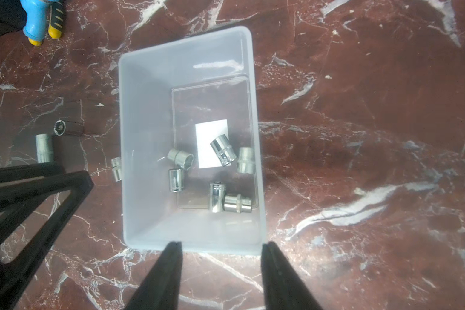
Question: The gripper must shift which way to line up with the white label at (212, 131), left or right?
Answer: Left

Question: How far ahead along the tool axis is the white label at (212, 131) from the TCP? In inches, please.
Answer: 5.3 inches

